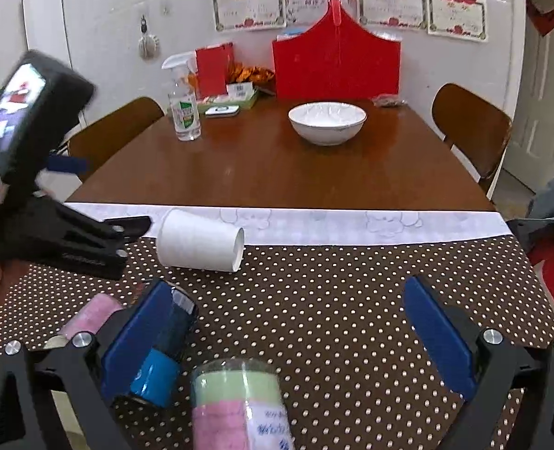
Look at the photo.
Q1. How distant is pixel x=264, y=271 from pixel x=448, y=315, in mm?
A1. 258

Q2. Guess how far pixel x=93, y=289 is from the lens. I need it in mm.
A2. 313

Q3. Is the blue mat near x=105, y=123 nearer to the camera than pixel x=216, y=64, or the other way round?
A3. Can't see any blue mat

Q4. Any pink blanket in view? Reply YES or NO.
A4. NO

